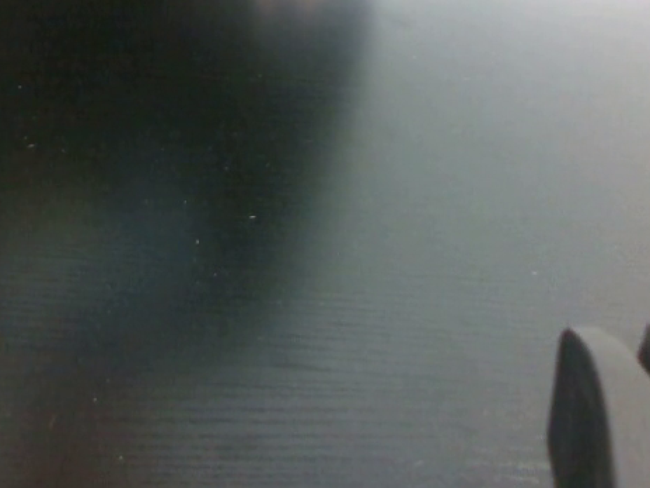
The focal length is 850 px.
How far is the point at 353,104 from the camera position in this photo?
0.494 metres

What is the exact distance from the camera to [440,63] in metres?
0.544

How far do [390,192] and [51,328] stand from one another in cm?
18.2

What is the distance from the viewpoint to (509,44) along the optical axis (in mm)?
574

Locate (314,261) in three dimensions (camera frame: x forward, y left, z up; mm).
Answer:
(389, 5, -8)

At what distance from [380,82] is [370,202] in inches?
4.70

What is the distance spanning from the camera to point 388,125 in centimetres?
48.3

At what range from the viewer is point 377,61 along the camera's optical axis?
21.10 inches

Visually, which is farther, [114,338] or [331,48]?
[331,48]

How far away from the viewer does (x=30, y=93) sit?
18.45 inches

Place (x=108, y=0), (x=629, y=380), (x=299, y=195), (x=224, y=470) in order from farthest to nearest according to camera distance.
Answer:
(x=108, y=0) > (x=299, y=195) > (x=224, y=470) > (x=629, y=380)

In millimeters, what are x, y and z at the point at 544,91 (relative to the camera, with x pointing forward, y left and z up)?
(531, -136, 94)

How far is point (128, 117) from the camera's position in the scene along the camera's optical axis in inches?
18.18

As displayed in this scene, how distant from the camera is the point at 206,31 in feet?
1.767

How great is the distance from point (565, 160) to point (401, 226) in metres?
0.119

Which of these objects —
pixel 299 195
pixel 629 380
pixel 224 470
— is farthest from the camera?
pixel 299 195

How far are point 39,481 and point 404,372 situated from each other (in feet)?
0.465

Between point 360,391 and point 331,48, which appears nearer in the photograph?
point 360,391

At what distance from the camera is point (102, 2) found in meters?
0.556

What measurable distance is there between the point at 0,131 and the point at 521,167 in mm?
277

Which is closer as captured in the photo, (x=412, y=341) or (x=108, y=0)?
(x=412, y=341)

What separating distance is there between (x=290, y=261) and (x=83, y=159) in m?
0.125

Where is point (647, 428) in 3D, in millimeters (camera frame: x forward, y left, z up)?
(90, -33, -19)
